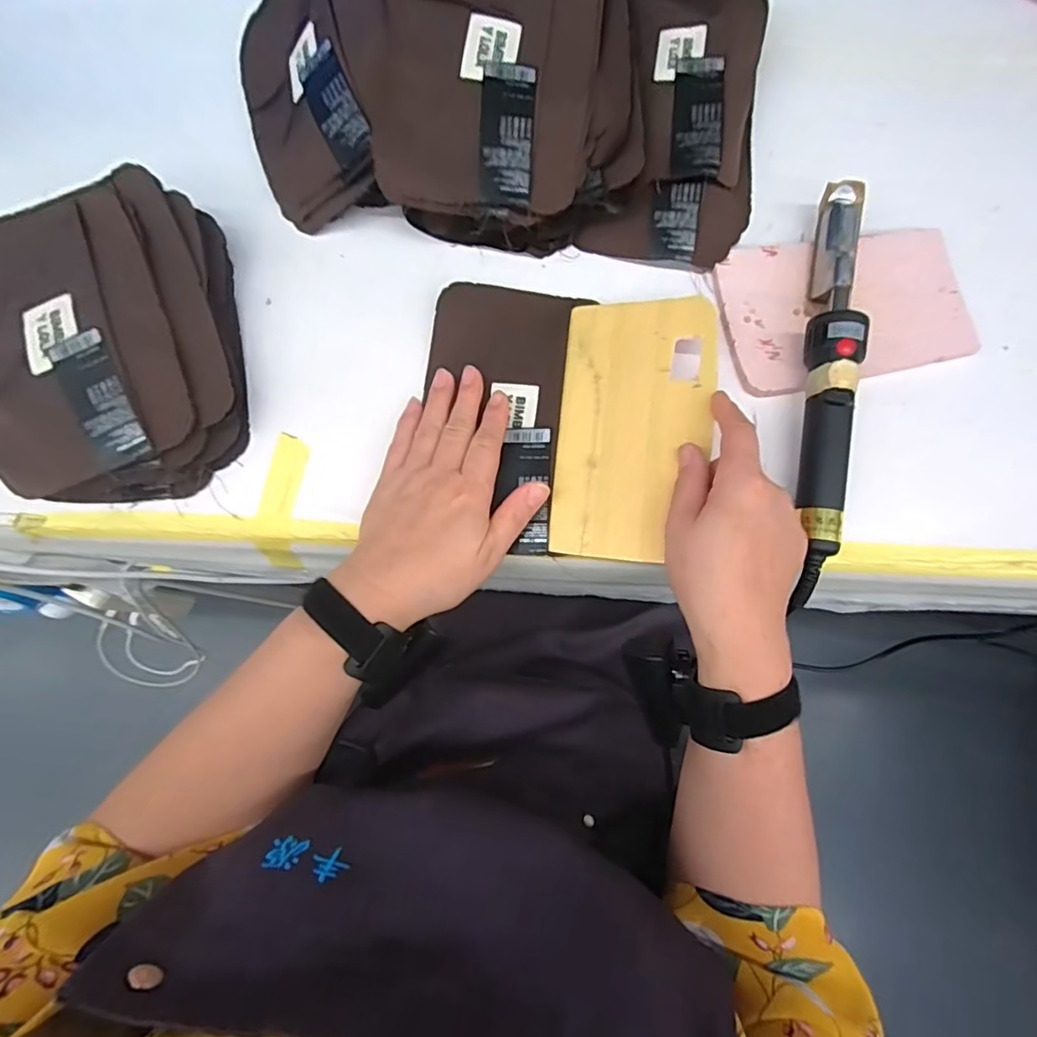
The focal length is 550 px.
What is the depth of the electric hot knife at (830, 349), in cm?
38.0
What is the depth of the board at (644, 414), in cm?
37.6
